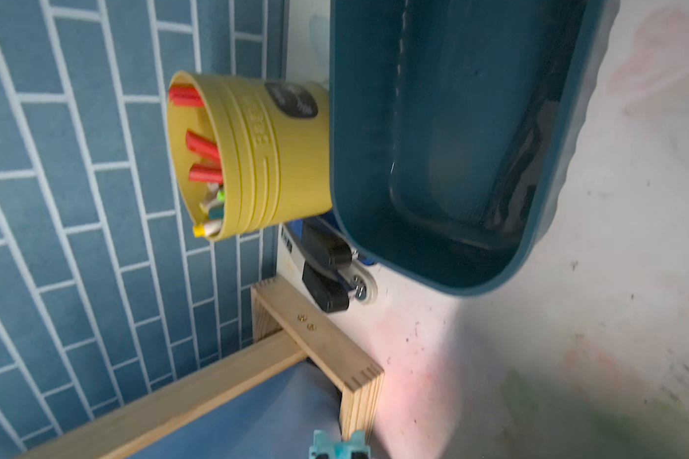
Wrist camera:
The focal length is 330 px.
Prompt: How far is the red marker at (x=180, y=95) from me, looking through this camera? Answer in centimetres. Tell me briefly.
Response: Close to 25.2cm.

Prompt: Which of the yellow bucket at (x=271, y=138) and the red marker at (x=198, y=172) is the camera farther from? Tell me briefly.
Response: The red marker is further.

